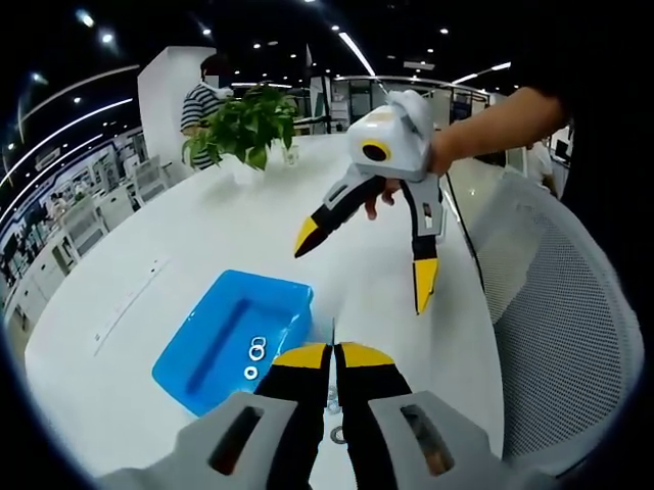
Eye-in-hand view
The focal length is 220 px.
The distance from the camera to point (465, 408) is 135 mm.
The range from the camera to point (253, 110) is 496 mm.
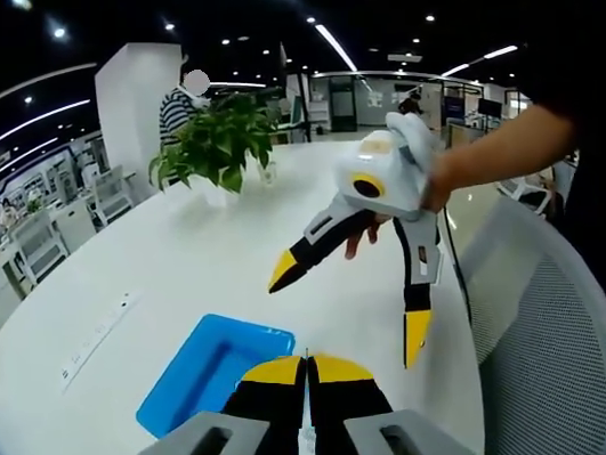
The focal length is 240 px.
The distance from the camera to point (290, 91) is 1863 mm.
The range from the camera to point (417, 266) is 187 mm.
